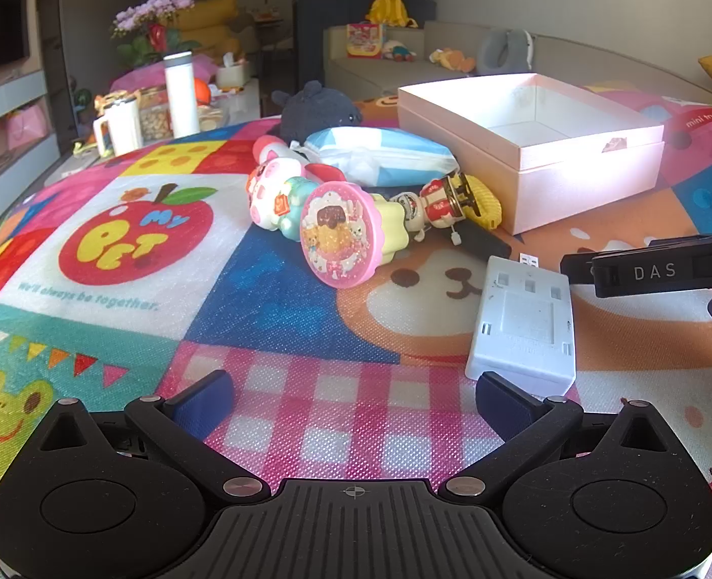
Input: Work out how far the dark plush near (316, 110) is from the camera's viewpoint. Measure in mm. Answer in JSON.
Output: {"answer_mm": 312}
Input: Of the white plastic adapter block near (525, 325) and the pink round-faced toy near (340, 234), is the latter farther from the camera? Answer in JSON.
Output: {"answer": true}
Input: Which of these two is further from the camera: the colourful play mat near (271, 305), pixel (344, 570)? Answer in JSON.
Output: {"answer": "colourful play mat near (271, 305)"}
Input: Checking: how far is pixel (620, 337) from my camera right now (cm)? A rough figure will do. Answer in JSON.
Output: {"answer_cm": 18}
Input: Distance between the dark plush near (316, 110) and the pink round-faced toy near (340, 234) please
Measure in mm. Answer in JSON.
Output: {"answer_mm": 182}
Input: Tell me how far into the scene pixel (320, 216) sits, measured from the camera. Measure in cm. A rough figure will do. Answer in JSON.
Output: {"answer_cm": 20}
